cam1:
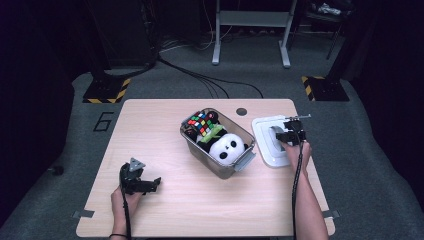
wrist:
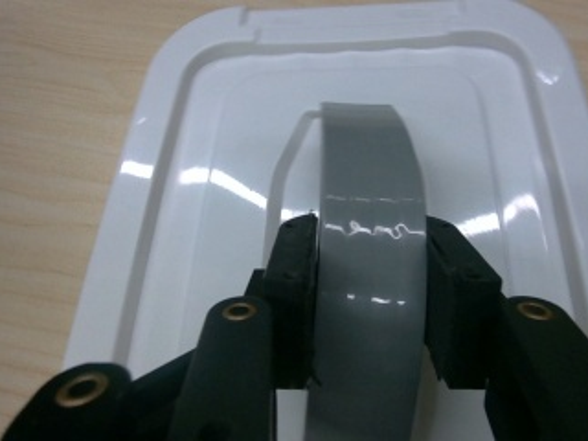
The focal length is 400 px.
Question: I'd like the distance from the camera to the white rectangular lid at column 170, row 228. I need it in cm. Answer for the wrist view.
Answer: 15.2 cm

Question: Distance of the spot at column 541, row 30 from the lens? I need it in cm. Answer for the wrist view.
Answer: 15.4 cm

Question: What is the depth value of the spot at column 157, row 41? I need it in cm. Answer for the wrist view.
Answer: 19.2 cm

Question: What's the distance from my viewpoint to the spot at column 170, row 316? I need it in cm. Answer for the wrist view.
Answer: 13.9 cm

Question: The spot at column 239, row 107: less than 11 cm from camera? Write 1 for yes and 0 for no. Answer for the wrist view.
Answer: 0

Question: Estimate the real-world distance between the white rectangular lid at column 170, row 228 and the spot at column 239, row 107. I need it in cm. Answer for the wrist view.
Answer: 5.7 cm

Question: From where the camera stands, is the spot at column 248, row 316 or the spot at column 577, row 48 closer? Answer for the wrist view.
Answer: The spot at column 248, row 316

